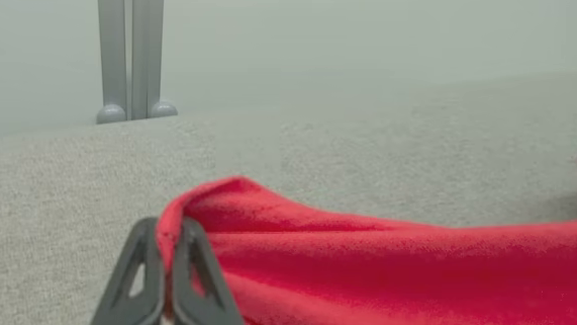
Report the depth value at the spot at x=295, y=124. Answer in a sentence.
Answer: From the viewpoint of this photo, the spot at x=295, y=124 is 14.2 inches away.
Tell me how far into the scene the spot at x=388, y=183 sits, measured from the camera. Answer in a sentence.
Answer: The camera's distance to the spot at x=388, y=183 comes out to 11.9 inches.
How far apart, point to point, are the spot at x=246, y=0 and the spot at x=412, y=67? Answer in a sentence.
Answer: The straight-line distance between the spot at x=246, y=0 and the spot at x=412, y=67 is 12.1 inches.
